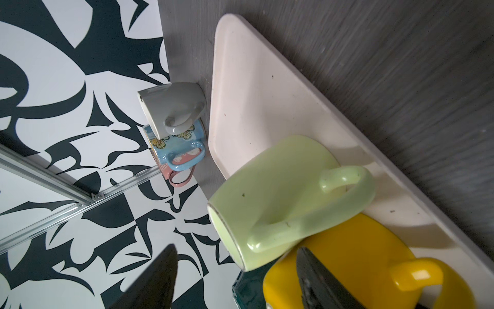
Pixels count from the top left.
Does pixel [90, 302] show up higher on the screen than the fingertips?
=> No.
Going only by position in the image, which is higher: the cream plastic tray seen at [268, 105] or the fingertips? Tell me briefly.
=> The cream plastic tray seen at [268, 105] is higher in the image.
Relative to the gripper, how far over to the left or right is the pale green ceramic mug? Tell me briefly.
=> It comes to 3.2 cm right.
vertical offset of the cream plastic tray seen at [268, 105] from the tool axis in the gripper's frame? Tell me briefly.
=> You'd move 5.0 cm up.
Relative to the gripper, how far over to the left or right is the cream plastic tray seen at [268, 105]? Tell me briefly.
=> It comes to 3.1 cm right.
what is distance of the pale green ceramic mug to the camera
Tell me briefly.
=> 12.3 cm, roughly.
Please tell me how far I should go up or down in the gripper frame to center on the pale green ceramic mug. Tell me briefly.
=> That's 0.7 cm up, gripper frame.
